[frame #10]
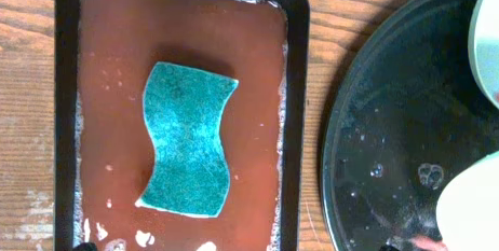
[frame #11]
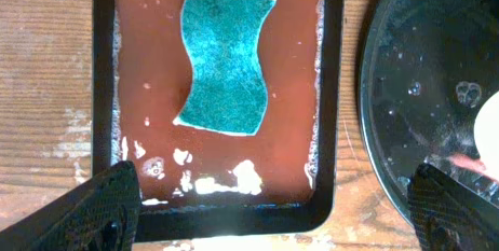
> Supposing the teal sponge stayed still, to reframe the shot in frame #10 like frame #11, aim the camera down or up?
down
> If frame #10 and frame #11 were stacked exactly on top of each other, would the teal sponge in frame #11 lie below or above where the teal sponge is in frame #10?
above
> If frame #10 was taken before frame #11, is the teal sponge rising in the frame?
yes
